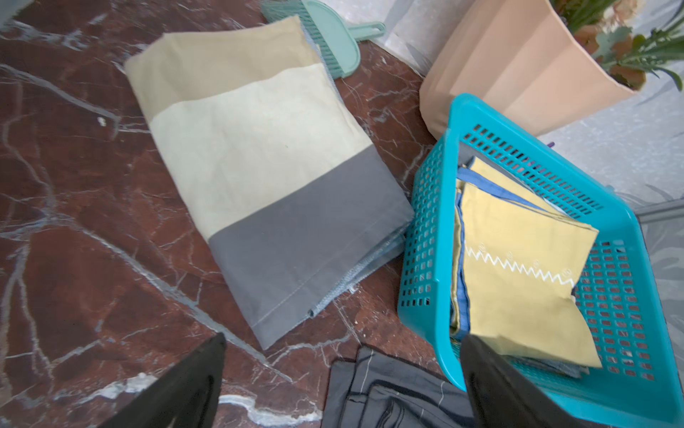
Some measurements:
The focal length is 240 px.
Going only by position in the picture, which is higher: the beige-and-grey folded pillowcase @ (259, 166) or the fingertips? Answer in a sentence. In the picture, the beige-and-grey folded pillowcase @ (259, 166) appears higher than the fingertips.
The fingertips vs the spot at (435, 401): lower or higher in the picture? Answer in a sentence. The fingertips are higher in the picture.
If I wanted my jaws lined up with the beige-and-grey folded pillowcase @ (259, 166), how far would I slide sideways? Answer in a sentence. Laterally, the beige-and-grey folded pillowcase @ (259, 166) lies away from the gripper tips by 3.1 inches left.
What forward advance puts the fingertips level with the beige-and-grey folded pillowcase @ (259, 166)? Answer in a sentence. Along the tool axis, the beige-and-grey folded pillowcase @ (259, 166) sits beyond the tool tip by 6.6 inches.
